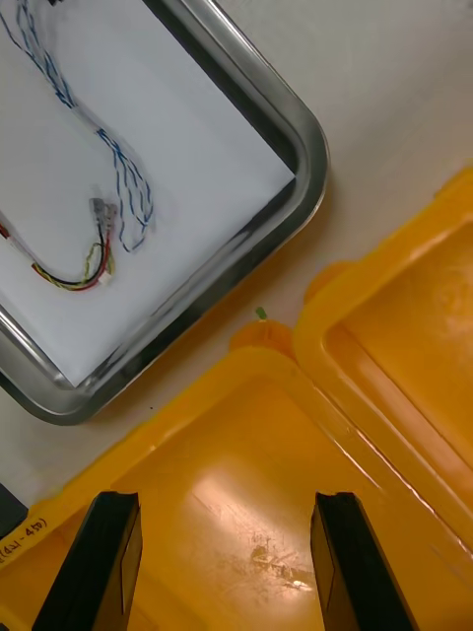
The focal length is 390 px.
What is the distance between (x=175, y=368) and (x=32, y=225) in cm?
13.6

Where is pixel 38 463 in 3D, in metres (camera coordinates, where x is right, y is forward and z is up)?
(-0.159, 0.325, -0.125)

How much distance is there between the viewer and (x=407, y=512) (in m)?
0.200

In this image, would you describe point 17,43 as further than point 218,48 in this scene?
Yes

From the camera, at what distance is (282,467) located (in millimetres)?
281

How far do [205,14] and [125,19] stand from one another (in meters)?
0.059

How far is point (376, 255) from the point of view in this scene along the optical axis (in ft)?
0.546

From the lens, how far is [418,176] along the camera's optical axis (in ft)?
0.702

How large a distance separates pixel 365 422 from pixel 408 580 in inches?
7.55

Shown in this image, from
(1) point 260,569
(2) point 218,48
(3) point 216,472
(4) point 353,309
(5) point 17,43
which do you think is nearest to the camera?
(4) point 353,309

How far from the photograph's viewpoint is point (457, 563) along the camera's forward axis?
204 millimetres

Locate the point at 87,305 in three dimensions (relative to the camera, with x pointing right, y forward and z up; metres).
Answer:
(-0.097, 0.268, 0.007)

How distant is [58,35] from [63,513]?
288 mm

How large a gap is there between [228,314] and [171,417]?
79 mm

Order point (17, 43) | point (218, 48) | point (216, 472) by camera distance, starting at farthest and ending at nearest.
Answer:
1. point (216, 472)
2. point (17, 43)
3. point (218, 48)

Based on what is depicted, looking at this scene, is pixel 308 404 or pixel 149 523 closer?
pixel 308 404

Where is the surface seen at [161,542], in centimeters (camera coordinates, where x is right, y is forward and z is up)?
(-5.6, 32.2, -19.0)

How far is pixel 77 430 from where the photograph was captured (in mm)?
307

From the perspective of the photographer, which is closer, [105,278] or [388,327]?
[388,327]

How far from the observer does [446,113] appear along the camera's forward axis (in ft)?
0.667

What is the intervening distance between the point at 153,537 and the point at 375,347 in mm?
240

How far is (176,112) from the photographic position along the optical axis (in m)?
0.221

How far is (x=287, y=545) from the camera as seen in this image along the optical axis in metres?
0.300
